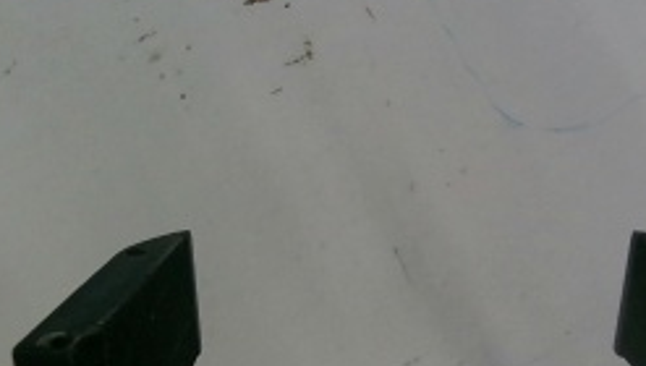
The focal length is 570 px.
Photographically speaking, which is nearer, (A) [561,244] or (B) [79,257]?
(A) [561,244]

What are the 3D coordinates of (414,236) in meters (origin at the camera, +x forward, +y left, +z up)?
(0.229, -0.037, -0.022)

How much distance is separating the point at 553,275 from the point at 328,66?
12.6cm

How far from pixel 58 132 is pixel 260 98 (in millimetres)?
91

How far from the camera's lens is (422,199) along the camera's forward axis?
231 millimetres

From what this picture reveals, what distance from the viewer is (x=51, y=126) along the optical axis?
0.26m

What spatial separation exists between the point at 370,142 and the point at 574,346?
0.12 m

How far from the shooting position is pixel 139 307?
79 mm

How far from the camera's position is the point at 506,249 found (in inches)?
8.78

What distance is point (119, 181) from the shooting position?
0.823 feet

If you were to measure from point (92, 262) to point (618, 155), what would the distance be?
223 millimetres

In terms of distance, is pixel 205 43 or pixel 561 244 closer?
pixel 561 244

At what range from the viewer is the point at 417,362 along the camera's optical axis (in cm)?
22.0

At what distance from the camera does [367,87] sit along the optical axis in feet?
0.80

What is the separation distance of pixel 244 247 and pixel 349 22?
0.10 metres

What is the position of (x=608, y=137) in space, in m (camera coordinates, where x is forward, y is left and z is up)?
(0.225, -0.115, 0.018)

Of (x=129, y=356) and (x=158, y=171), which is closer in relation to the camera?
(x=129, y=356)

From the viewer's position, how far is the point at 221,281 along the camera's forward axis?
237mm

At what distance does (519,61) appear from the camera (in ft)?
0.77

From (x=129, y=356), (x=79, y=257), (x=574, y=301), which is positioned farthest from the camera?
(x=79, y=257)

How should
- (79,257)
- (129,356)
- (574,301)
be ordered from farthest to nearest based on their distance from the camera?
(79,257)
(574,301)
(129,356)

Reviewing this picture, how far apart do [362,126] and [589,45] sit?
99 millimetres

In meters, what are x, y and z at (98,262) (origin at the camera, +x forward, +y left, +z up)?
(0.246, 0.096, -0.034)
